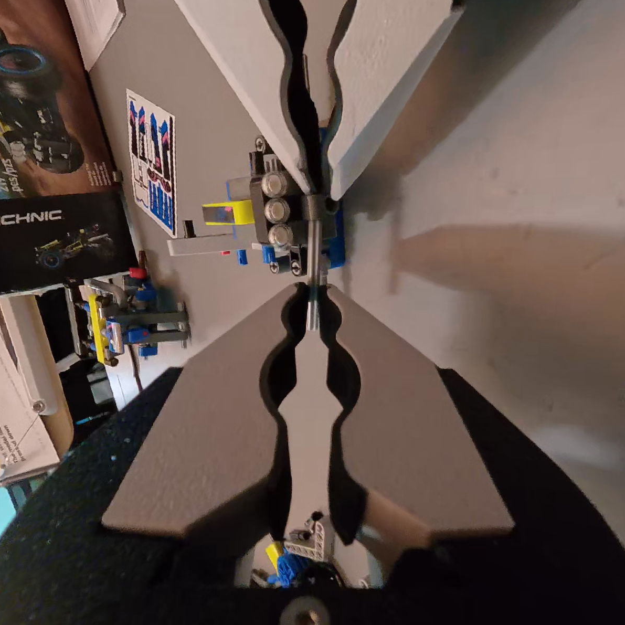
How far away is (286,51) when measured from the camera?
0.097m

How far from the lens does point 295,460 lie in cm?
26.2

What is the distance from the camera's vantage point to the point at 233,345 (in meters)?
0.104

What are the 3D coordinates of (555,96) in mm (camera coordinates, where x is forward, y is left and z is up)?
(112, -62, 55)

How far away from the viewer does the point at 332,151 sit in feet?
0.379

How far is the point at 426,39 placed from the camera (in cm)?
8.9

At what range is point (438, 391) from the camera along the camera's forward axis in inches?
3.54

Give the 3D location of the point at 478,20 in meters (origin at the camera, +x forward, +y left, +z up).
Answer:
(0.122, -0.046, 0.080)

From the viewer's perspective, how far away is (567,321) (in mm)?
121

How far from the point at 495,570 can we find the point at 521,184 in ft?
0.337

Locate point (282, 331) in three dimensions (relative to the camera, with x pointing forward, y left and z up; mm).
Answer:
(109, 8, -5)

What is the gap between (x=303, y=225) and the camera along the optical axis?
14.4 centimetres

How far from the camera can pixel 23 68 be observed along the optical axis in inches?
13.25
